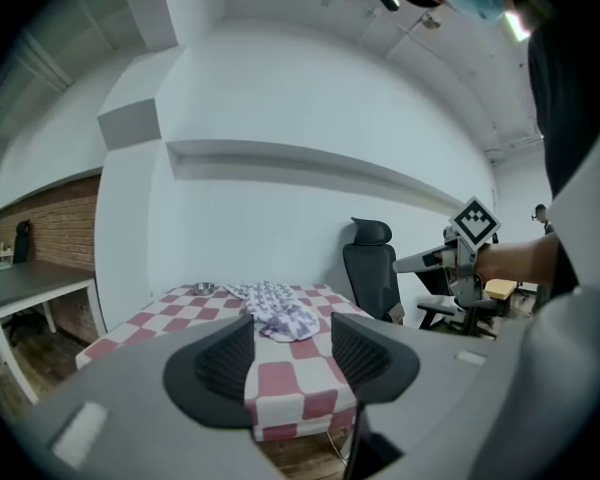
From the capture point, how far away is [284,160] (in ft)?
2.564

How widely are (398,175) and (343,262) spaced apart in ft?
2.318

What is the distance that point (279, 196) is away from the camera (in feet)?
2.582

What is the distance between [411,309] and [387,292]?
0.665 metres

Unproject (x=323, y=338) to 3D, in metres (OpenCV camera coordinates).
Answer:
(0.059, 0.250, 0.341)

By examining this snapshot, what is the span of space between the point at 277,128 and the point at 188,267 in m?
0.834

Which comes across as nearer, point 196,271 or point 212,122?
point 212,122

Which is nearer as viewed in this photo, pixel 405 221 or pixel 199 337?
pixel 199 337

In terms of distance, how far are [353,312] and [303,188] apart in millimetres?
660

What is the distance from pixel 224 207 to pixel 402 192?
127.2cm

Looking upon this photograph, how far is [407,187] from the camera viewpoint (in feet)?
3.460

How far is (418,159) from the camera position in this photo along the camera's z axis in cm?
95.7

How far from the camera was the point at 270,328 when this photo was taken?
1.122ft

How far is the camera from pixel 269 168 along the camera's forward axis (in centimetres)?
76.3

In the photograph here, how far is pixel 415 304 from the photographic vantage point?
119.6 cm

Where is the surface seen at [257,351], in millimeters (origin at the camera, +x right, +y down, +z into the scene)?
(-91, 247, 281)

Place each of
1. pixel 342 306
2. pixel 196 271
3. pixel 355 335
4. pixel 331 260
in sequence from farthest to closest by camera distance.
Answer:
pixel 331 260 > pixel 196 271 > pixel 342 306 > pixel 355 335

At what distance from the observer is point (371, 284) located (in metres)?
0.840

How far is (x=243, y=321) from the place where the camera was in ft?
0.309

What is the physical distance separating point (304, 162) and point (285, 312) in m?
0.774

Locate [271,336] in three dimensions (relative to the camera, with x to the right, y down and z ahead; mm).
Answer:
(-67, 237, 328)

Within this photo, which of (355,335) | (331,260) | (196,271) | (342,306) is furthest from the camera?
(331,260)
